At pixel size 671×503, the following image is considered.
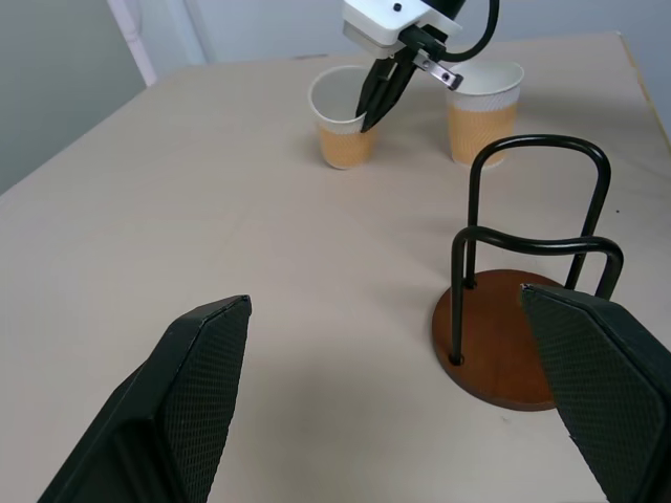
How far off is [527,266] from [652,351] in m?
0.253

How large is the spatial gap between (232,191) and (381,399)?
285mm

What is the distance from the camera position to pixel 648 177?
0.355m

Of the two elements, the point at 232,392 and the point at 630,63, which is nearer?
the point at 232,392

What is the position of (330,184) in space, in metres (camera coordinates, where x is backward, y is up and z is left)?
(-0.418, 0.069, 0.005)

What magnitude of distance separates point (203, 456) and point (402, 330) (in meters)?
0.224

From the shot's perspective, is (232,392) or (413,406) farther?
(413,406)

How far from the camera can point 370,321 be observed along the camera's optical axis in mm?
294

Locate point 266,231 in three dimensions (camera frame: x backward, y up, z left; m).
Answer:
(-0.388, 0.021, 0.064)

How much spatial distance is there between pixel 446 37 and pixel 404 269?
0.188 metres

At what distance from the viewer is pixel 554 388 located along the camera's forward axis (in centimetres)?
9.0

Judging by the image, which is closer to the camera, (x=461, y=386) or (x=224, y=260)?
(x=461, y=386)

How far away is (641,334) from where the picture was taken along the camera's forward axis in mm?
70

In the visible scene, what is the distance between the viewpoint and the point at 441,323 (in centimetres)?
27.7

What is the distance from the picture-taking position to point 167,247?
399 millimetres

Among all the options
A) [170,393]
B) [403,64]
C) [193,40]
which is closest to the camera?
[170,393]

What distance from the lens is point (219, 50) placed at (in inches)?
34.84

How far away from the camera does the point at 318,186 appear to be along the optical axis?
1.380 feet

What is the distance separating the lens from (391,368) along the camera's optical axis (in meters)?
0.267

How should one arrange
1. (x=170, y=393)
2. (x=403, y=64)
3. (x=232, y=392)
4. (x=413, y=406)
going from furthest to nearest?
1. (x=403, y=64)
2. (x=413, y=406)
3. (x=232, y=392)
4. (x=170, y=393)

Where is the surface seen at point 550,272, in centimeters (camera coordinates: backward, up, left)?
(-29.6, -1.4, -15.5)

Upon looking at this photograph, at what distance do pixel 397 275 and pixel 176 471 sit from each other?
0.873ft
